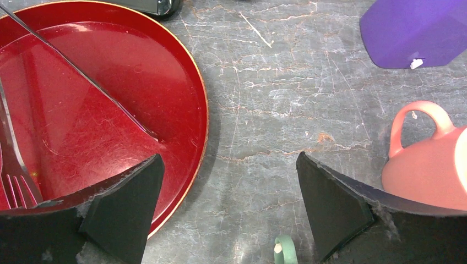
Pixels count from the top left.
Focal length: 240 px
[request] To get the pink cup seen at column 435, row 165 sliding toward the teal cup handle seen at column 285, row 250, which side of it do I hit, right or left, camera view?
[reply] right
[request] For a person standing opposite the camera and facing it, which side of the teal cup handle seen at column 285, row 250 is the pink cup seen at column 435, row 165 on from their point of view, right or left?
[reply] left
